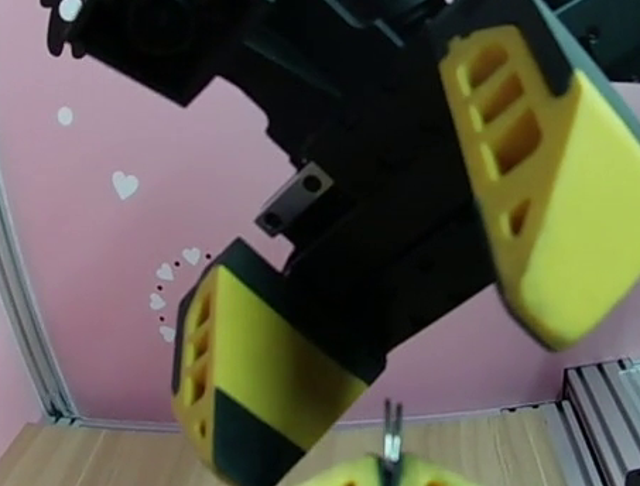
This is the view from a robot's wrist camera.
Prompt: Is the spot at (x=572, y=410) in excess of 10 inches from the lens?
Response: Yep

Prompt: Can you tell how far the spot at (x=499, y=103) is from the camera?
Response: 4.2 inches

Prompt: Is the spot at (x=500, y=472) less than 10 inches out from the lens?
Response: Nope

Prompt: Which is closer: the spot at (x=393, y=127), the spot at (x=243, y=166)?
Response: The spot at (x=393, y=127)

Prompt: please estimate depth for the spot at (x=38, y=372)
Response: 30.9 inches

